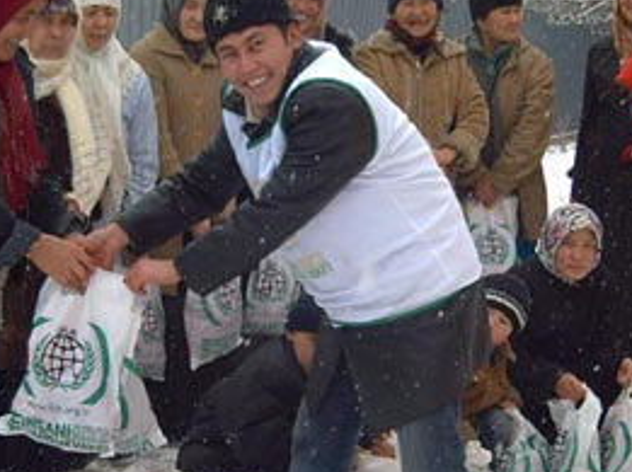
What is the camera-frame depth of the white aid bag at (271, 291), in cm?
540.6
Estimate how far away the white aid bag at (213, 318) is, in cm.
527.3
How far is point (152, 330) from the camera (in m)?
5.08
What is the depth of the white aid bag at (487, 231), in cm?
590.2
